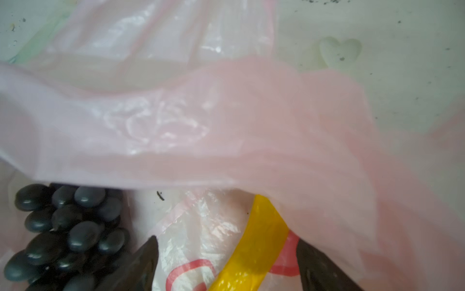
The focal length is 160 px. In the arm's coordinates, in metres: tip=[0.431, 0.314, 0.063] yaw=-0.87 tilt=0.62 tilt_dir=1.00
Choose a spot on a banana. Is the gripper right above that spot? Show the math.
Banana: at (259, 242)
Spot straight below the gripper: (237, 223)
Offset right in the image: about 0.019 m
Offset up in the image: about -0.005 m
Image right, in the arm's axes = (cos(yaw), sin(yaw)) = (cos(-0.87), sin(-0.87)) = (0.645, -0.764)
Image up, in the arm's axes = (-sin(yaw), cos(yaw)) = (0.764, 0.645)
Move = offset right * image right + offset up * image up = 0.019 * (0.645, -0.764) + (-0.005) * (0.764, 0.645) = (0.008, -0.018) m
Target = tip + move = (0.431, 0.314) + (0.008, -0.018) = (0.439, 0.296) m
Length of the move = sqrt(0.008^2 + (-0.018)^2) = 0.01970 m
Lined up (within 0.02 m)? 0.01970 < 0.02, so yes
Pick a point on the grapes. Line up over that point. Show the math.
Grapes: at (68, 234)
Spot straight below the gripper: (237, 223)
Offset right in the image: about -0.117 m
Offset up in the image: about -0.001 m
Image right, in the arm's axes = (cos(yaw), sin(yaw)) = (cos(-0.87), sin(-0.87)) = (0.645, -0.764)
Image up, in the arm's axes = (-sin(yaw), cos(yaw)) = (0.764, 0.645)
Move = offset right * image right + offset up * image up = -0.117 * (0.645, -0.764) + (-0.001) * (0.764, 0.645) = (-0.076, 0.089) m
Target = tip + move = (0.431, 0.314) + (-0.076, 0.089) = (0.355, 0.403) m
Length of the move = sqrt((-0.076)^2 + 0.089^2) = 0.117 m
Lined up before the move (within 0.02 m)? 0.117 >= 0.02, so no
